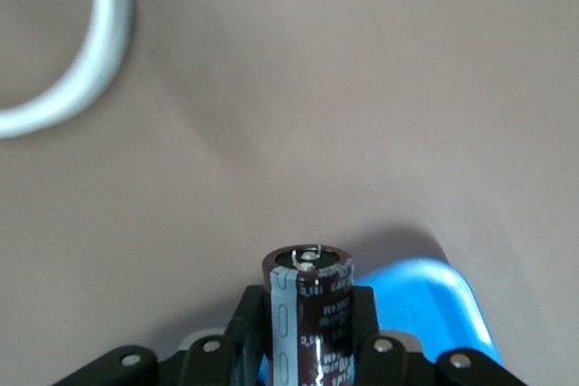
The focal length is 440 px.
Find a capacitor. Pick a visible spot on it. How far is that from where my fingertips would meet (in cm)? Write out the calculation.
Where the fingertips would meet: at (308, 327), depth: about 16.4 cm
Capacitor: at (307, 278), depth: about 13.0 cm
Forward = object depth - fingertip depth = 13.0 - 16.4 = -3.4 cm
Right of the fingertips: about 0.2 cm
Down from the fingertips: about -2.8 cm
Distance = sqrt(forward^2 + right^2 + down^2) = sqrt((-3.4)^2 + 0.2^2 + (-2.8)^2) = 4.4 cm
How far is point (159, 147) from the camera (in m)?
0.277
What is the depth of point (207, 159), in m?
0.280
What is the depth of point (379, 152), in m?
0.285
